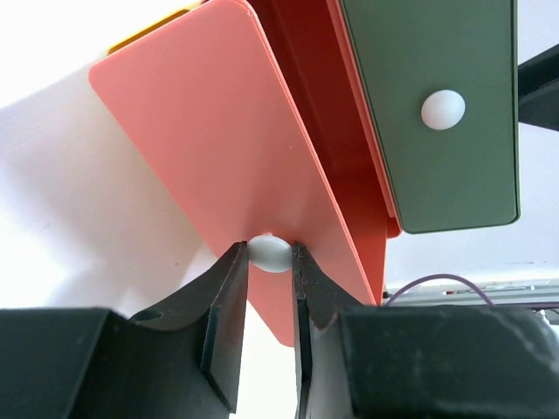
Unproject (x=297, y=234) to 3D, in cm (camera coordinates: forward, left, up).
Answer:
(14.0, -0.6, -1.0)

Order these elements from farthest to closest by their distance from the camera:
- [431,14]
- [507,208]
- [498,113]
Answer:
[507,208]
[498,113]
[431,14]

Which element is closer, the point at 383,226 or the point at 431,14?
the point at 431,14

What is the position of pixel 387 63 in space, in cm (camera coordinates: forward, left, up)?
(17.7, -5.4, 7.6)

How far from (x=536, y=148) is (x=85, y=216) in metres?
0.593

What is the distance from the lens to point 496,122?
184 mm

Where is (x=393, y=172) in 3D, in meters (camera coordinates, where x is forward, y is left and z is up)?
(0.219, -0.071, 0.024)

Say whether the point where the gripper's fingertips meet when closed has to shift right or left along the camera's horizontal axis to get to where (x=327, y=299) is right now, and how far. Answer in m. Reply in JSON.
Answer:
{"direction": "right", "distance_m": 0.018}

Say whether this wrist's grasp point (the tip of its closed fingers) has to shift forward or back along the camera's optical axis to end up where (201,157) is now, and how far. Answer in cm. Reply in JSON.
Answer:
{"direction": "back", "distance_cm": 2.6}

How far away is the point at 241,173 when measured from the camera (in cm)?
12.6

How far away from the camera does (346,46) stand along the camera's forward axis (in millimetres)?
177

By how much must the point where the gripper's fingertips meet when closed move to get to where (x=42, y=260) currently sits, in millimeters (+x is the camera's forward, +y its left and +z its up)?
(13, 109, -6)

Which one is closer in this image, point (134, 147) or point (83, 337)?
point (83, 337)

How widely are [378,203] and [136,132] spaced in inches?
7.77

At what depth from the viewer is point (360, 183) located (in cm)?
29.9

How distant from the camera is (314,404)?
0.028 meters

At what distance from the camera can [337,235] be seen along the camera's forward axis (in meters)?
0.140

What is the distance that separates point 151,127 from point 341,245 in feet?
0.285

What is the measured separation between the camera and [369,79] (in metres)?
0.185

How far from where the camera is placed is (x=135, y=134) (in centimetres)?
12.1

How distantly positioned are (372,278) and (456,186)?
3.10 inches

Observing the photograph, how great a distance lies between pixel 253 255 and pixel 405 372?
10.0cm

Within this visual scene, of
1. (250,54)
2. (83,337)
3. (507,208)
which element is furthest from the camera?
(507,208)

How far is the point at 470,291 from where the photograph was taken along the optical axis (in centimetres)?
67.9

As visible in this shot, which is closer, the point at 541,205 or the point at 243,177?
the point at 243,177

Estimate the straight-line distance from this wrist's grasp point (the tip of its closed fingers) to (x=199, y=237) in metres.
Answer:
0.135

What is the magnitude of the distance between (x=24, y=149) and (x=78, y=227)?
0.148 feet
